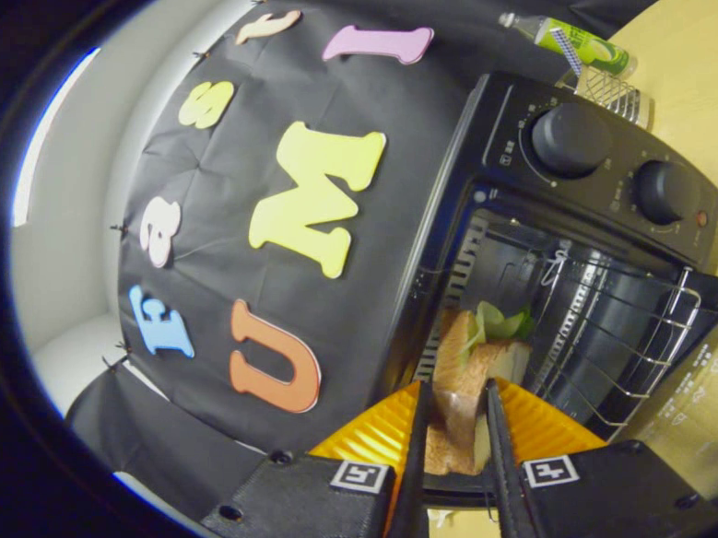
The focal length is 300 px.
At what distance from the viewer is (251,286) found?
0.761 metres

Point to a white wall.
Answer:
[76,239]

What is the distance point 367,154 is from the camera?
0.624m

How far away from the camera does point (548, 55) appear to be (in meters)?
0.456

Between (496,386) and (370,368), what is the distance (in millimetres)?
582

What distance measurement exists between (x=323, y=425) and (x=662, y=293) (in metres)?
0.818

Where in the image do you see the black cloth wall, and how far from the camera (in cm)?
[371,230], 63.3 cm

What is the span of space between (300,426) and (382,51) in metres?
1.151

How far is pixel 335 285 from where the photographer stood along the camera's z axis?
672mm

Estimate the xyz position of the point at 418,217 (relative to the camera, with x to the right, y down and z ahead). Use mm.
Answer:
(118, -119, 594)

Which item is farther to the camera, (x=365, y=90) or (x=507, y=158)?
(x=365, y=90)

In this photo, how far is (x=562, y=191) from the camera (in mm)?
101

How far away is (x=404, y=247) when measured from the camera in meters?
0.611

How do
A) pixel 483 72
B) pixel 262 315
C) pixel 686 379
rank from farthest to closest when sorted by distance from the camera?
pixel 262 315, pixel 483 72, pixel 686 379

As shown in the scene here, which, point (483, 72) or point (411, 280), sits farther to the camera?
point (483, 72)

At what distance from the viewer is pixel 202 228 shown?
821 millimetres

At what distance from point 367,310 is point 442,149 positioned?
422mm

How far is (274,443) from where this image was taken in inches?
30.54

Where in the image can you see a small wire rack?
(614, 92)

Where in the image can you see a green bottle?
(579, 40)

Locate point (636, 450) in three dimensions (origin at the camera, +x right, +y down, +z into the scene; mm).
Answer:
(67, 59, 40)
